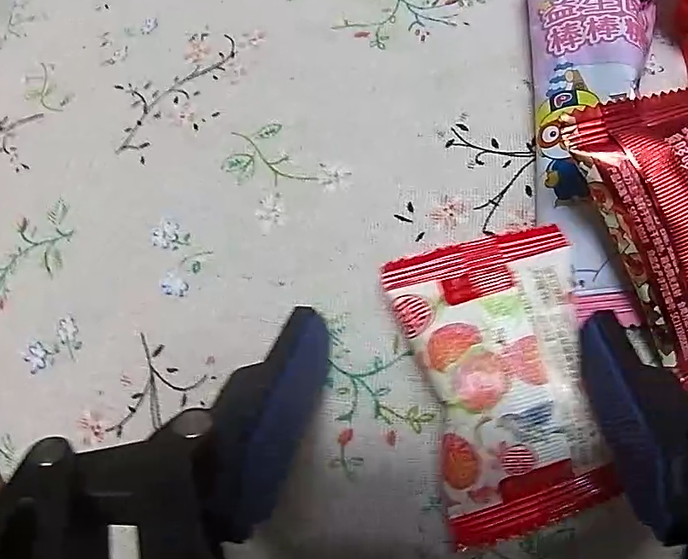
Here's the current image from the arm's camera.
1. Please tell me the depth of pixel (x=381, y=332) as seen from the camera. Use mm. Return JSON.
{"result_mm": 144}
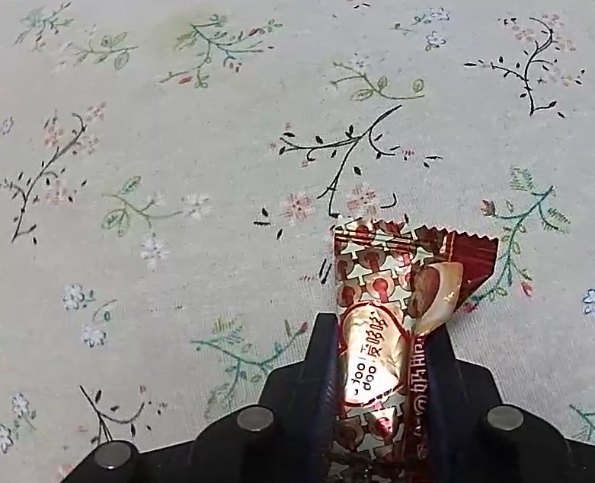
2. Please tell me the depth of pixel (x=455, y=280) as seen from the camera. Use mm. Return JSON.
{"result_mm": 119}
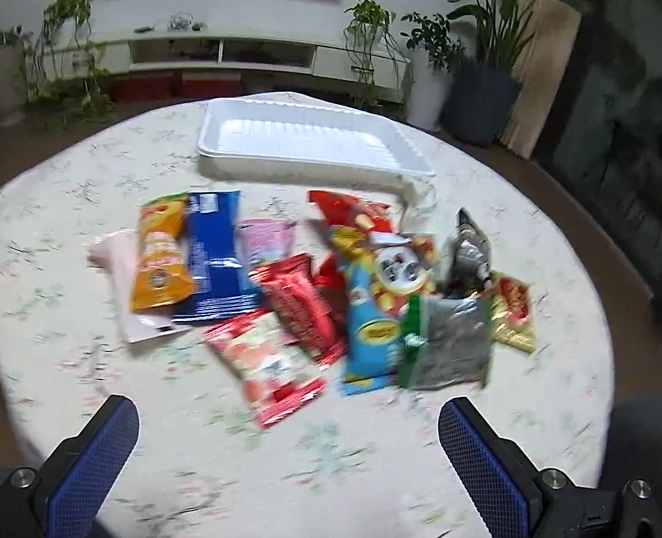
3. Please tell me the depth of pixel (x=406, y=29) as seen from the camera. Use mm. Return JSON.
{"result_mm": 2102}
